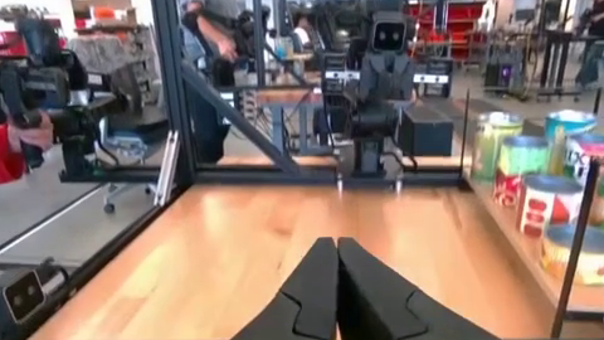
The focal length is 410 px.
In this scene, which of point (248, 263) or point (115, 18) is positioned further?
point (115, 18)

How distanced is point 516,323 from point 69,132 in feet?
2.726

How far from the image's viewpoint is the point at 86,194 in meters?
3.146

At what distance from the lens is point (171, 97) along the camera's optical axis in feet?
2.523

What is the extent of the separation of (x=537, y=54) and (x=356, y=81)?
4.957 metres

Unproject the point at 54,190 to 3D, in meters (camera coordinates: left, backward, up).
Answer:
(1.992, -3.252, -0.168)

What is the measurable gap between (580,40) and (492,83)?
0.982 meters

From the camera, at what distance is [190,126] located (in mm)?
795

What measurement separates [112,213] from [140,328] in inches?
102.98

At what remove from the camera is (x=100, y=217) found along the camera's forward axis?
107.67 inches

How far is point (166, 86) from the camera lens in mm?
763

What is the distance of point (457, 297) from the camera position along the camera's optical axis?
0.438 m

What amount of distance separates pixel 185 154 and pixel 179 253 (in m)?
0.291

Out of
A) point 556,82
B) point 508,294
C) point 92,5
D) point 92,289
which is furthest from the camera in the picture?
point 556,82

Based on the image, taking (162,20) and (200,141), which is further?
(200,141)

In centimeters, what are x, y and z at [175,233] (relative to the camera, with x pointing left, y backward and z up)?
(19.2, -61.6, -9.7)

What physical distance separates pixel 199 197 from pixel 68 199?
2.790 metres

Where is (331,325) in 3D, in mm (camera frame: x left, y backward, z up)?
(-5, -61, -24)

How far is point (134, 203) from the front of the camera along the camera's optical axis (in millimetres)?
2922

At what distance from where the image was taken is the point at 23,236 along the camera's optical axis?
2.488m

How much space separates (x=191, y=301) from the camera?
0.453 meters

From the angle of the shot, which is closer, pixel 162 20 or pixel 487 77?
pixel 162 20

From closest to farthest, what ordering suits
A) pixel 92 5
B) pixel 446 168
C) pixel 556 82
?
pixel 446 168
pixel 92 5
pixel 556 82
